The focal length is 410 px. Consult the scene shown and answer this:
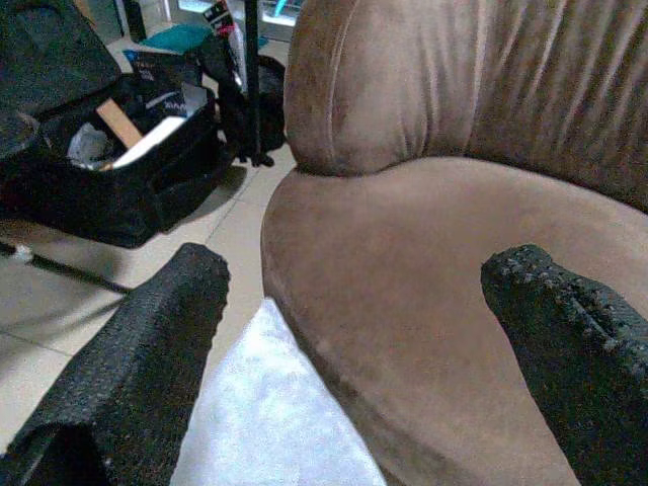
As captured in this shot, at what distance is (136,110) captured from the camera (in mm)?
1264

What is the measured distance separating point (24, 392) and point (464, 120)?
3.073 feet

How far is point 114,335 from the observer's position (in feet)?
0.209

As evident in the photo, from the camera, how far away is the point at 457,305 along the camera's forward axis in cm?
45.0

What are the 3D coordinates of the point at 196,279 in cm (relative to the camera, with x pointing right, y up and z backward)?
(-2.7, -0.8, -8.7)

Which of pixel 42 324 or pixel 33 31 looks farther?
pixel 33 31

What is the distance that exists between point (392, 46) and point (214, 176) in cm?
65.0

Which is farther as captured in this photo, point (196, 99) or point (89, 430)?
point (196, 99)

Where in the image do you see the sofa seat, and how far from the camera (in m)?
(426, 294), 0.461 m

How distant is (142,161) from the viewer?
915mm

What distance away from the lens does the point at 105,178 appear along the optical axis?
87.0cm

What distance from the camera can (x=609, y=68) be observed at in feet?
1.993

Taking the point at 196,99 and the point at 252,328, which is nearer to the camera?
the point at 252,328

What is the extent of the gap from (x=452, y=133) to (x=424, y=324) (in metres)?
0.399

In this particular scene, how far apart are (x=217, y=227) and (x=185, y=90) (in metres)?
0.421

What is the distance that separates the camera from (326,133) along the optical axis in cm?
58.5

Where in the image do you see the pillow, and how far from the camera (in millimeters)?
[273, 430], 436 millimeters

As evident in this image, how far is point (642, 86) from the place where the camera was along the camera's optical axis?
59.9 centimetres

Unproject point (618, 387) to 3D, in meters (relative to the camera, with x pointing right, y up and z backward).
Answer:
(0.046, -0.023, -0.063)
